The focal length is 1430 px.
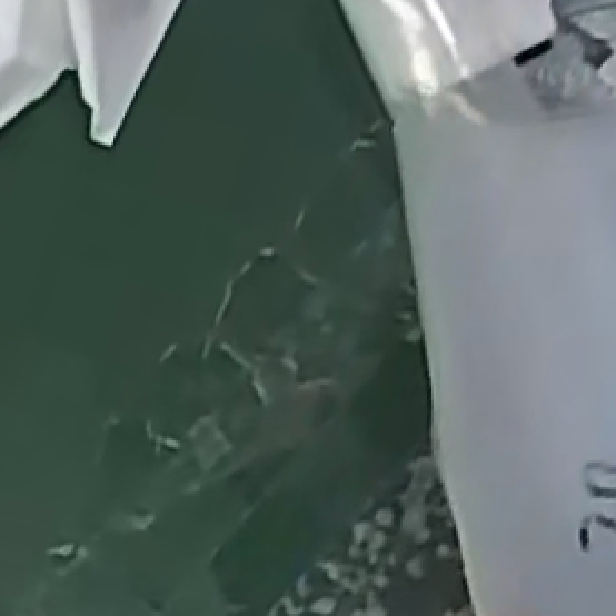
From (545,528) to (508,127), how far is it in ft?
0.41

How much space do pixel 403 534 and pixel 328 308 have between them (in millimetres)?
79

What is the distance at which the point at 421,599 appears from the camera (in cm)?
43.1

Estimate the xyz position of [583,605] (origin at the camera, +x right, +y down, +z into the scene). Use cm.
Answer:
(8.0, 8.6, 40.6)

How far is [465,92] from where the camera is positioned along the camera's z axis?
1.560 ft

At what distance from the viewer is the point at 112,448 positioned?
1.513 feet

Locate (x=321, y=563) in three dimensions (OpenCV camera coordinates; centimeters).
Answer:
(0.4, 8.0, 43.9)

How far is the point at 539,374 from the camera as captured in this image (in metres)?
0.43

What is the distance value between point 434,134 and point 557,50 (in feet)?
0.22

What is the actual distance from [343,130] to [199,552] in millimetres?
148

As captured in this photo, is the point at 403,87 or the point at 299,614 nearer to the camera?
the point at 299,614

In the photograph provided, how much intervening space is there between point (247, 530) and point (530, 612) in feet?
0.31

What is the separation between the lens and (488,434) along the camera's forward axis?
41.8 cm

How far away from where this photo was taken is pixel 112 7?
49.7 cm

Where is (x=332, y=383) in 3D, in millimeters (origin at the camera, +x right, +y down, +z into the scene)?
(8, 24, 458)

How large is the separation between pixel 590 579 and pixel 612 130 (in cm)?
14.5

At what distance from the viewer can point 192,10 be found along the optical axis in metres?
0.47

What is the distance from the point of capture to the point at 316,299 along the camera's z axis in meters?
0.47

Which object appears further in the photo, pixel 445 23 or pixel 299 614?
pixel 445 23

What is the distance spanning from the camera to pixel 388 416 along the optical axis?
456mm
